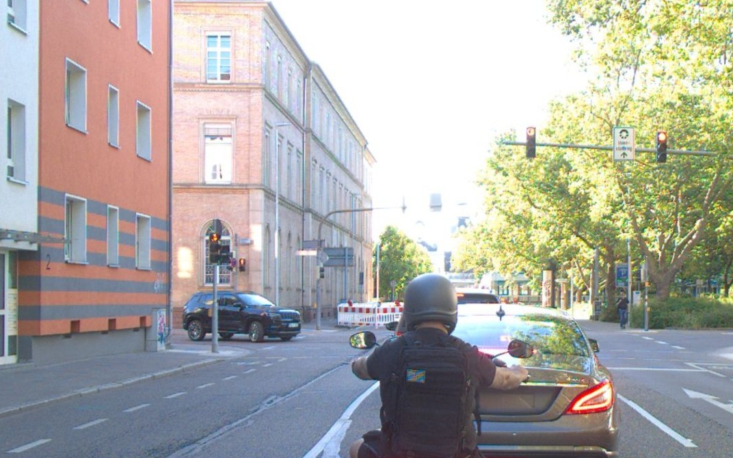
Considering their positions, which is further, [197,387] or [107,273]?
[107,273]

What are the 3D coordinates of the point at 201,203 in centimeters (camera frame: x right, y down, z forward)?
(-714, -105, 4939)

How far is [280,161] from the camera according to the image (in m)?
54.7

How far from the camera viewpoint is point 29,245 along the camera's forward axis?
22.2 m

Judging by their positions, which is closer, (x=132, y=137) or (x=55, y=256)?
(x=55, y=256)

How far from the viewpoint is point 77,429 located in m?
13.5

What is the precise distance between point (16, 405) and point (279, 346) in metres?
18.6

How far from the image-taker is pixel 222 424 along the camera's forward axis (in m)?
13.8

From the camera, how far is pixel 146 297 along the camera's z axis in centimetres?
2968

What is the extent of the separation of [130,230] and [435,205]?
2521 centimetres

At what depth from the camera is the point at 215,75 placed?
59072mm

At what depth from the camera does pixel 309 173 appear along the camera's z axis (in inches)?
2424

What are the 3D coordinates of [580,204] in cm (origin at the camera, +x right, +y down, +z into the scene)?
(1349, -148, 6912)

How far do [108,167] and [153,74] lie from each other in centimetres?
464

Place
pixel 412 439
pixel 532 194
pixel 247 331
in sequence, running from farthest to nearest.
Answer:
pixel 532 194 → pixel 247 331 → pixel 412 439

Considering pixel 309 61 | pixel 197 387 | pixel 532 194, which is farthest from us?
pixel 532 194

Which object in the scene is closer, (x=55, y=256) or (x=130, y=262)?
(x=55, y=256)

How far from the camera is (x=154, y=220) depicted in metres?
30.4

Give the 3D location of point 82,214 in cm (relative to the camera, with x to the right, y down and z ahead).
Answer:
(-624, -27, 2534)

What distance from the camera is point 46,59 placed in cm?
2301

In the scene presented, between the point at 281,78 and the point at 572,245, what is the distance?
26991mm

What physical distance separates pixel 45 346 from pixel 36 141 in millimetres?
3954

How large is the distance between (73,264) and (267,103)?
27.1 meters
